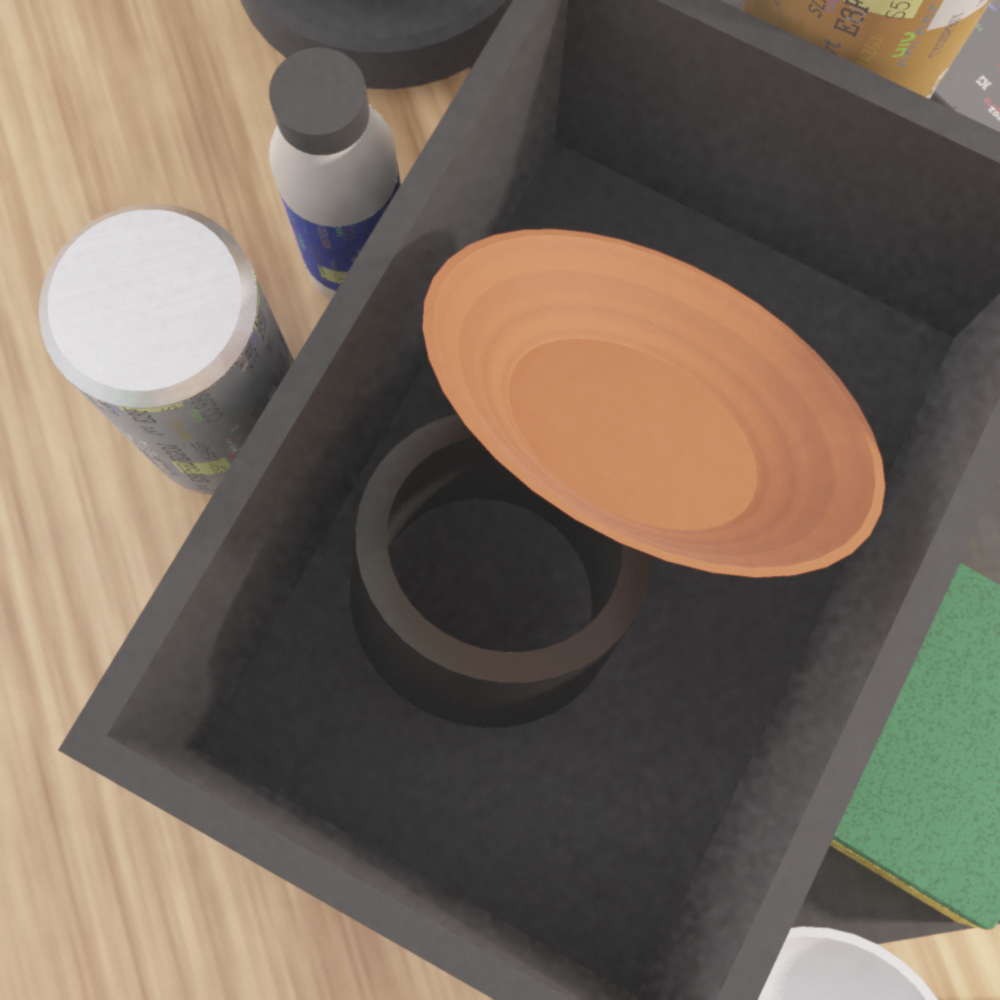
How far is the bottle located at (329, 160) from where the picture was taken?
40.6 cm
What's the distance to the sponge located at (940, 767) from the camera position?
44.4 cm
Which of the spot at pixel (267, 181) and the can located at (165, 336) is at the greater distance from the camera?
The spot at pixel (267, 181)
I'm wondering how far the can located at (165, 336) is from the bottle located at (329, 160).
8.0 cm
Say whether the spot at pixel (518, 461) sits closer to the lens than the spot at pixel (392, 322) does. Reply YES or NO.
YES
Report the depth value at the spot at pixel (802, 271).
51.2 cm
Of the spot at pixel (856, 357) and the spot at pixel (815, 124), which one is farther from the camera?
The spot at pixel (856, 357)
